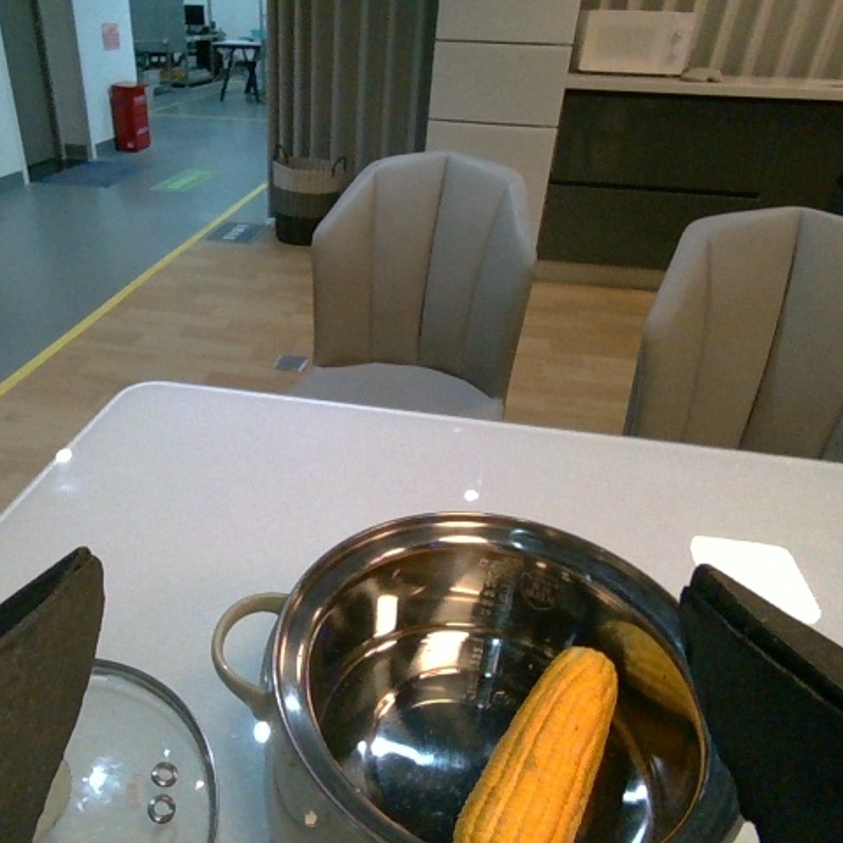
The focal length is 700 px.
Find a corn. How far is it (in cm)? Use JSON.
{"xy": [543, 747], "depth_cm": 33.3}
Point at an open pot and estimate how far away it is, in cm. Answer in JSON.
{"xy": [492, 685], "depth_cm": 45.4}
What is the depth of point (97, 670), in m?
0.505
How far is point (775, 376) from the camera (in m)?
1.020
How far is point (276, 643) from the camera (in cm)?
36.6
